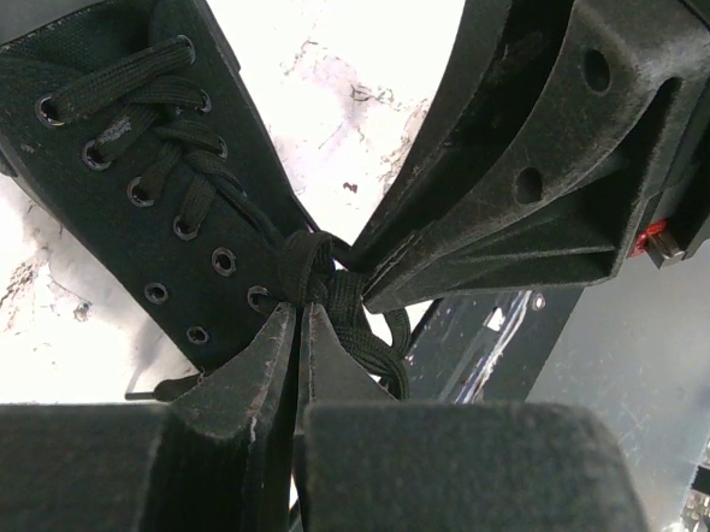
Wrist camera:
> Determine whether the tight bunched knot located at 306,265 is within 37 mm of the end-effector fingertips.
yep
